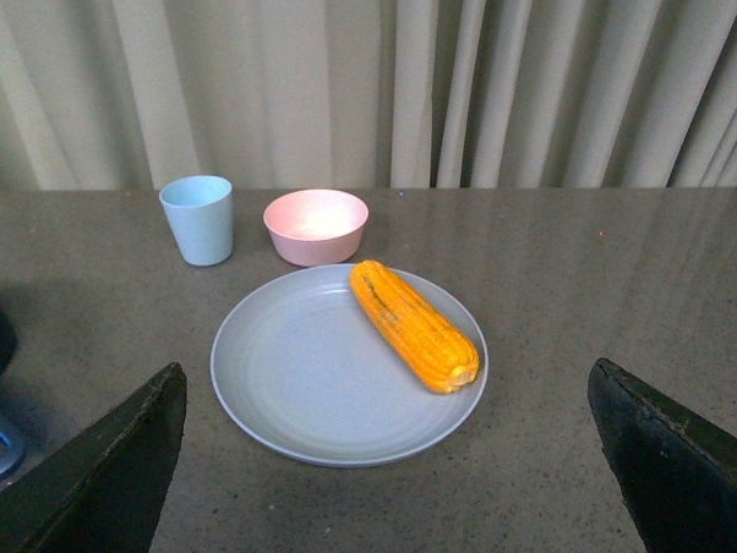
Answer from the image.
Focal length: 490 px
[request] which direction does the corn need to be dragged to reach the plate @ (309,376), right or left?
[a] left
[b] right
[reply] [a]
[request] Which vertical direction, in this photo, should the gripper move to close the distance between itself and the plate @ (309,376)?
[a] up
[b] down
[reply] [b]
